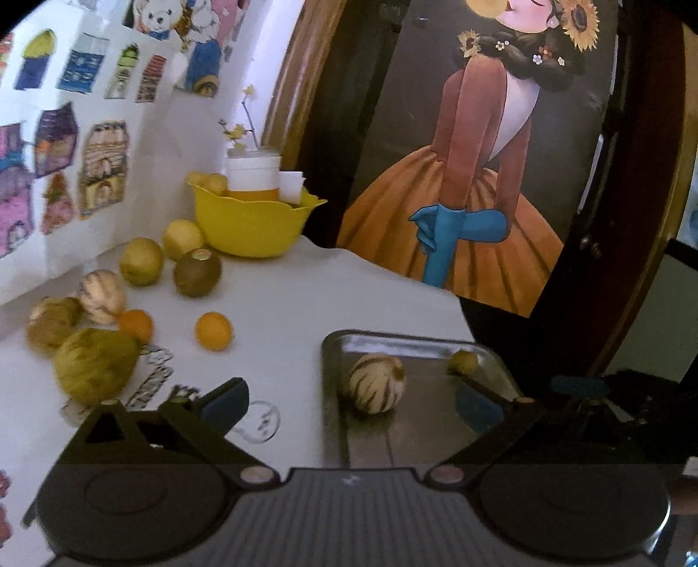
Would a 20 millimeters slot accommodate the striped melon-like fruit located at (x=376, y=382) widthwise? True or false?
false
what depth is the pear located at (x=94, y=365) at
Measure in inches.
6.1
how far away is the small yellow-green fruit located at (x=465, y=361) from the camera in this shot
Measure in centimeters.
32.4
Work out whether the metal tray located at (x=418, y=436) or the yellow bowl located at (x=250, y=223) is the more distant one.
yellow bowl
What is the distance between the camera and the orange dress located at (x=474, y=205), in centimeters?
74.3
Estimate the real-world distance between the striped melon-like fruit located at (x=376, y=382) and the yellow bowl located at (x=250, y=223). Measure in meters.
0.275
